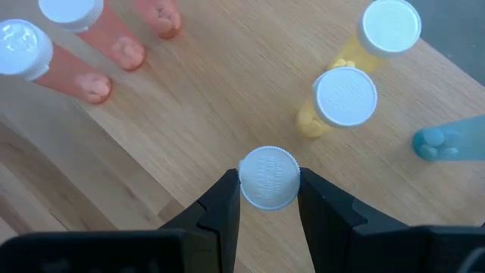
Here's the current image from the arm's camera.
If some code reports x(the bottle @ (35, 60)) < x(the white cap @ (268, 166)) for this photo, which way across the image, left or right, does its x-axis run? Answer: Right.
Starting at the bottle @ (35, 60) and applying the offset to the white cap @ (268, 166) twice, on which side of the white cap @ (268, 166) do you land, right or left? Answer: Right.
